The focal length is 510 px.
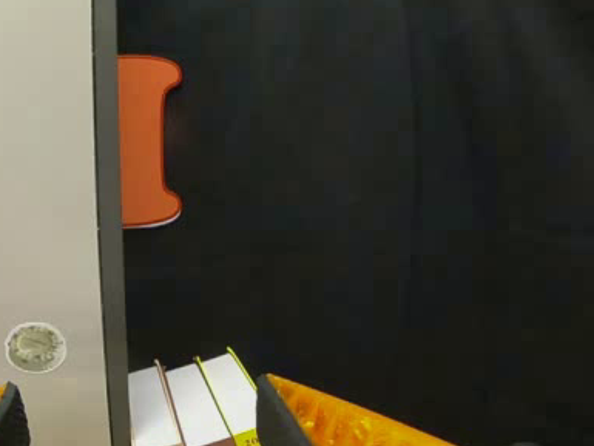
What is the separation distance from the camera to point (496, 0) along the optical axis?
2.633ft

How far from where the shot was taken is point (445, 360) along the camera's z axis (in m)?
0.959

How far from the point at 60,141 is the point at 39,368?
19.2cm

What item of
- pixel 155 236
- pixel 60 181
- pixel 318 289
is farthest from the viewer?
pixel 318 289

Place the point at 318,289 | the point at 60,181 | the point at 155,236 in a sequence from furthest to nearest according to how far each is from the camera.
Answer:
the point at 318,289
the point at 155,236
the point at 60,181

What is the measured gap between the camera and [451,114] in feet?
3.018

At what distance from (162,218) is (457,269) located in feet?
1.895

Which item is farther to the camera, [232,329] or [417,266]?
[417,266]

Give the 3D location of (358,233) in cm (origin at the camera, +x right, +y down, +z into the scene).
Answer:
(11.7, 2.4, 91.6)

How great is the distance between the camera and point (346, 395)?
972mm

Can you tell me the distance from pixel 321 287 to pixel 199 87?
45.7 centimetres

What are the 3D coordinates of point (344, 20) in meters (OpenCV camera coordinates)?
(0.112, -0.417, 0.858)

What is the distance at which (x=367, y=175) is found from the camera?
0.908 meters

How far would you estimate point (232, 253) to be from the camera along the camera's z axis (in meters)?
0.829

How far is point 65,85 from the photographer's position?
28.2 centimetres

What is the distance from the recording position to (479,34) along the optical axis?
0.849 m

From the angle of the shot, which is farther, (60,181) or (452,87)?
(452,87)

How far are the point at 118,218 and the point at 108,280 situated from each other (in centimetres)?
5.1

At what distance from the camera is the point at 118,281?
0.330m

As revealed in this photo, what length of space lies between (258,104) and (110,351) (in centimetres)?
58.2

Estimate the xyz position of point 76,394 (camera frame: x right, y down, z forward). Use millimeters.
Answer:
(-157, 157, 334)

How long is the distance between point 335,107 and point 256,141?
168mm

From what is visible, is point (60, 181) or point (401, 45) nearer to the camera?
point (60, 181)
